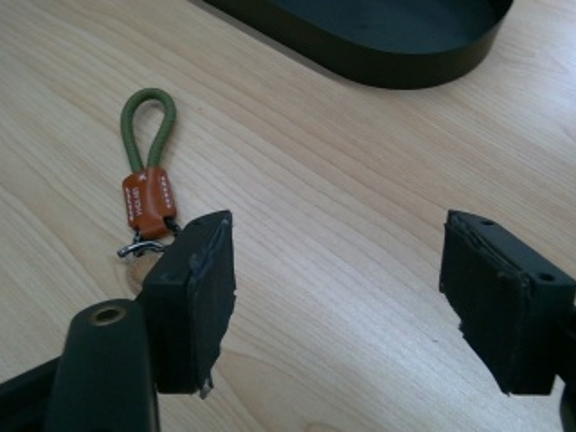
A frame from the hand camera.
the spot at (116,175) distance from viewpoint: 0.238 m
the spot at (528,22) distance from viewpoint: 0.282 m
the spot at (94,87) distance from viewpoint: 0.273 m
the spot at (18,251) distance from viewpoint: 0.219 m
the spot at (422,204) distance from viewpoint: 0.218 m
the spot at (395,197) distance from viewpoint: 0.221 m
